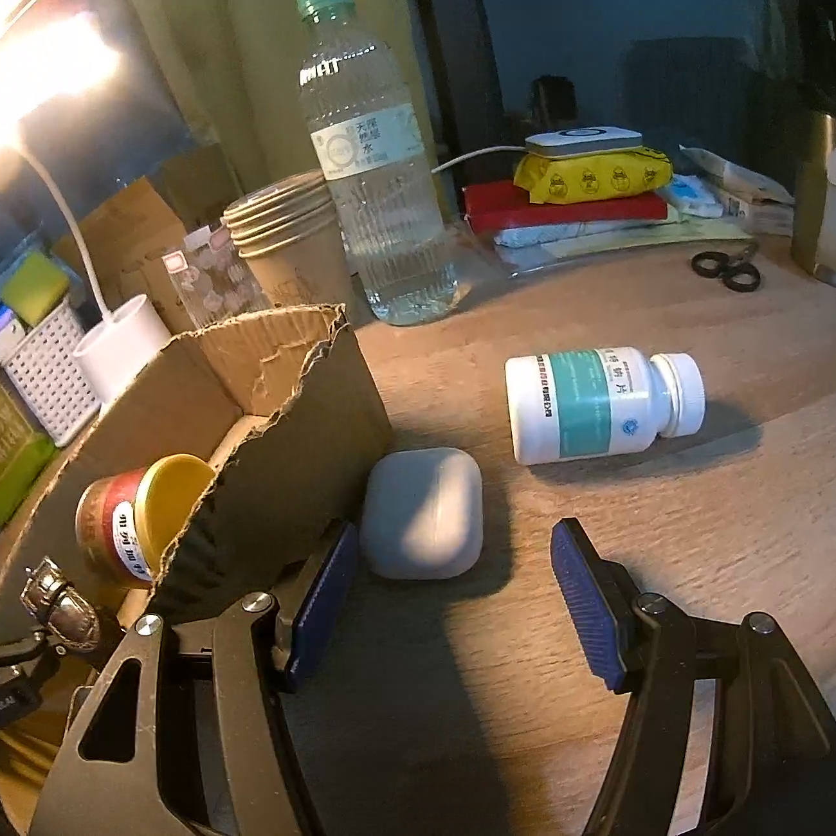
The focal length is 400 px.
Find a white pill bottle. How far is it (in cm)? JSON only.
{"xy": [600, 402], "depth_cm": 13.1}
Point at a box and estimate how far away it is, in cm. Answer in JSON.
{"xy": [271, 396], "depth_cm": 19.9}
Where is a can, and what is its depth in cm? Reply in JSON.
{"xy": [132, 515], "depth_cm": 10.7}
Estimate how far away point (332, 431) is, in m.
0.137
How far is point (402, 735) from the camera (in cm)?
9.7
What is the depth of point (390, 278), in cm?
24.0
